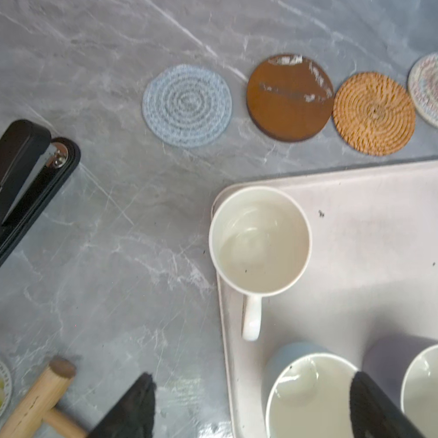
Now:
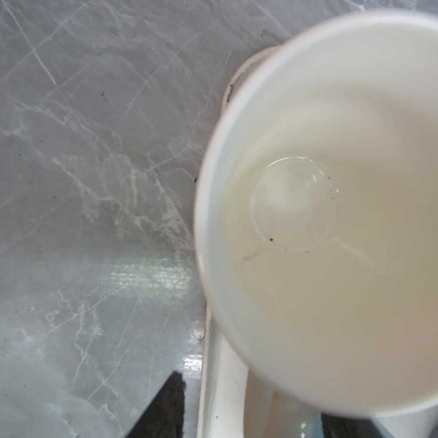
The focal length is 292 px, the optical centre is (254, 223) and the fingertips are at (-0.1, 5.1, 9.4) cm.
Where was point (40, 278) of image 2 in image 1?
[133, 320]
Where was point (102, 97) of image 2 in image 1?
[155, 224]
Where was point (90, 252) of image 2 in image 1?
[157, 301]
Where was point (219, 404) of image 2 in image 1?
[237, 371]
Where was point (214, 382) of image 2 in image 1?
[232, 358]
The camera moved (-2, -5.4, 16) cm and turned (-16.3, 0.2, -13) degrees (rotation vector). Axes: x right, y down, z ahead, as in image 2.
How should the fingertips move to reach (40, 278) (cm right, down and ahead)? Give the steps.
In image 1: (133, 320)
Lens distortion: small
Corrected for the turn = (133, 320) rotated by (16.3, -0.2, 13) degrees = (128, 206)
Parallax in x = 128 - 40 = 88 px
Pixels from centre = 128 - 254 = -126 px
Depth = (focal length * move right - pixels from centre * move ahead) / parallax = (292 * (-2) - (-126) * 16) / 88 = (-584 - (-2016)) / 88 = 1432 / 88 = 16.3 cm
Right of the camera ~ -11.9 cm
Down from the camera ~ 2.9 cm
Offset = (right, down, depth) - fingertips = (-11.9, 2.9, 16.3) - (-0.1, 5.1, 9.4) = (-11.8, -2.2, 6.9) cm
If I closed now, would that point be between the fingertips? no
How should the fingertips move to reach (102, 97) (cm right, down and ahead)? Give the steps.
In image 1: (155, 224)
Lens distortion: small
Corrected for the turn = (155, 224) rotated by (16.3, -0.2, 13) degrees = (161, 115)
Parallax in x = 161 - 102 = 59 px
Pixels from centre = 161 - 254 = -93 px
Depth = (focal length * move right - pixels from centre * move ahead) / parallax = (292 * (-2) - (-93) * 16) / 59 = (-584 - (-1488)) / 59 = 904 / 59 = 15.3 cm
Right of the camera ~ -7.9 cm
Down from the camera ~ -6.2 cm
Offset = (right, down, depth) - fingertips = (-7.9, -6.2, 15.3) - (-0.1, 5.1, 9.4) = (-7.8, -11.3, 5.9) cm
If I closed now, would that point be between the fingertips? no
